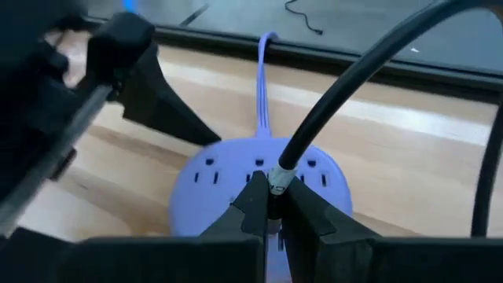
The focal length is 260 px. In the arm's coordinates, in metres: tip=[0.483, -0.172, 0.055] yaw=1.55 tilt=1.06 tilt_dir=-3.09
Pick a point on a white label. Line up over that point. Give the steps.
White label: pixel (281, 176)
Going straight down, the gripper lands at: (280, 238)
Offset right in the image ≈ 0.003 m
Offset up in the image ≈ -0.011 m (as if seen from straight overhead; perspective puts the point's pixel above the landing spot)
Image right, in the arm's axes = (cos(yaw), sin(yaw)) = (cos(1.55), sin(1.55)) = (0.021, 1.000)
Image up, in the arm's axes = (-sin(yaw), cos(yaw)) = (-1.000, 0.021)
Move = offset right · image right + offset up · image up = 0.003 · (0.021, 1.000) + (-0.011) · (-1.000, 0.021) = (0.011, 0.003) m
Target = tip + move = (0.483, -0.172) + (0.011, 0.003) = (0.494, -0.169) m
Distance to move = √(0.011² + 0.003²) = 0.011 m
Already lined up (within 0.02 m)? 0.011 < 0.02, so yes
